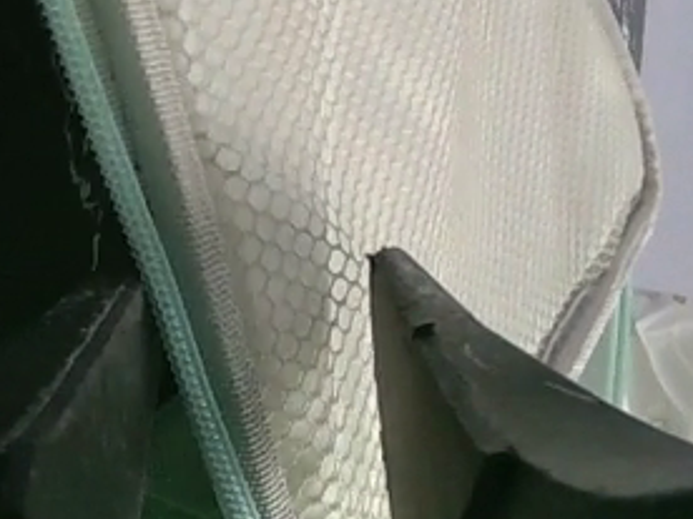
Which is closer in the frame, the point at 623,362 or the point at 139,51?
the point at 139,51

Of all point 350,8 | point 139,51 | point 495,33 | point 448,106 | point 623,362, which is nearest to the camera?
point 139,51

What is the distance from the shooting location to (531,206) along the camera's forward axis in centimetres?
24.6

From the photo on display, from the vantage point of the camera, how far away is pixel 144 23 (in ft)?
0.42

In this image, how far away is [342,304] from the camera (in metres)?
0.17

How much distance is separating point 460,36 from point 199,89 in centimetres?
10.4

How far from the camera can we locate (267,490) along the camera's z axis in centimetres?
14.3

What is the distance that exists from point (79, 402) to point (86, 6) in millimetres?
60

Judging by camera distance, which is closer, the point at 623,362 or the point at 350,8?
the point at 350,8

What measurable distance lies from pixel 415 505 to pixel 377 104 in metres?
0.10

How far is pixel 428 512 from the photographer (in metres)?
0.10

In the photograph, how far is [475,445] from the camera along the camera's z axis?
0.254ft

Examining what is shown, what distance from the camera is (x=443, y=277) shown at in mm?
201

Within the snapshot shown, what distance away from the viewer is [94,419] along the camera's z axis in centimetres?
9.4

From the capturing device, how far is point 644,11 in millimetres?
740

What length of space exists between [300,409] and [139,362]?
0.04 m

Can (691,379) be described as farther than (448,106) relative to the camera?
Yes

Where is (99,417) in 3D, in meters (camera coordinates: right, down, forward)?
(-0.024, 0.015, 0.097)

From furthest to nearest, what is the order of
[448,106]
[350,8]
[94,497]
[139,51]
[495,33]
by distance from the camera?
[495,33] > [448,106] > [350,8] > [139,51] > [94,497]

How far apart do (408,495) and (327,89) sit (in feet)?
0.28

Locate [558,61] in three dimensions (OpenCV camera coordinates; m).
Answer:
(0.061, -0.058, 0.282)

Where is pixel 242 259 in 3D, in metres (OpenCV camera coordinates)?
(-0.016, 0.000, 0.145)

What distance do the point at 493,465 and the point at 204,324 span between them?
70 millimetres
